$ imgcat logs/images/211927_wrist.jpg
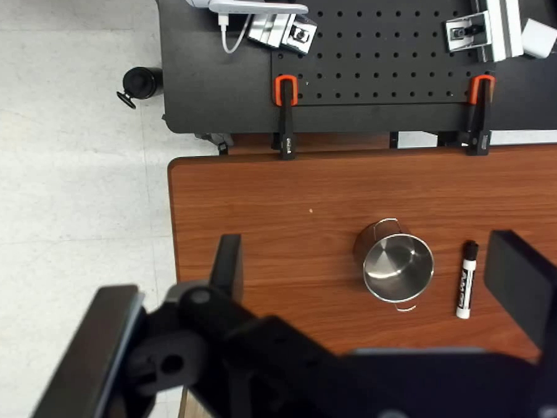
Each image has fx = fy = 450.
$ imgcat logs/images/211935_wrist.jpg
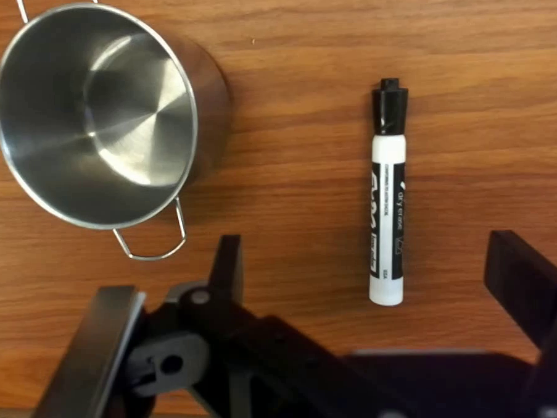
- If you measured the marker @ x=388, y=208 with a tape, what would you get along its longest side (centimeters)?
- I'd guess 13.3 cm.
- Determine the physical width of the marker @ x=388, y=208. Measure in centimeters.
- 1.9 cm wide.
